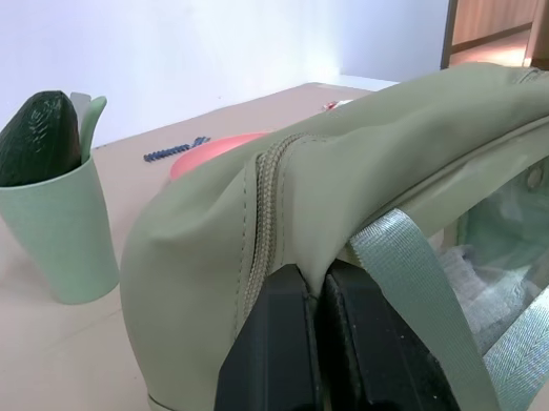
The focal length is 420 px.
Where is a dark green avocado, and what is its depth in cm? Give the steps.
Location: (34, 136)
Edges: (24, 104), (35, 182)
Apparent size = sqrt((35 - 24)^2 + (182 - 104)^2) = 79 px
True size: about 4.9 cm
Distance from the camera = focal length * true size / apparent size = 420 * 4.9 / 79 = 26.1 cm
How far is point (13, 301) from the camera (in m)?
0.33
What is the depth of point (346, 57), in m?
0.92
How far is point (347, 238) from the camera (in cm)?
9.5
